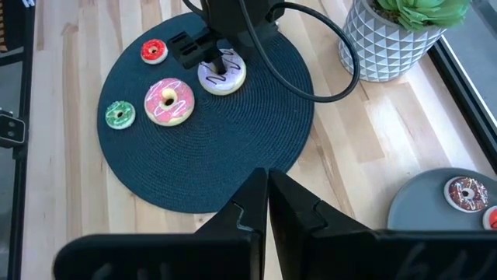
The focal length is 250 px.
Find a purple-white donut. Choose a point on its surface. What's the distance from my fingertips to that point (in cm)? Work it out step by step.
Where the fingertips would meet: at (271, 181), depth ≈ 10.9 cm
Purple-white donut: at (225, 78), depth ≈ 41.6 cm
Ahead = object depth − fingertip depth = 41.6 − 10.9 = 30.7 cm
Right of the fingertips ≈ -4.5 cm
Down from the fingertips ≈ -11.8 cm
Straight-line distance = √(ahead² + right² + down²) = √(30.7² + (-4.5)² + (-11.8)²) = 33.2 cm
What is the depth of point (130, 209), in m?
0.393
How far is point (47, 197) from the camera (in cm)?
41.2
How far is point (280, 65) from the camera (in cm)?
44.5
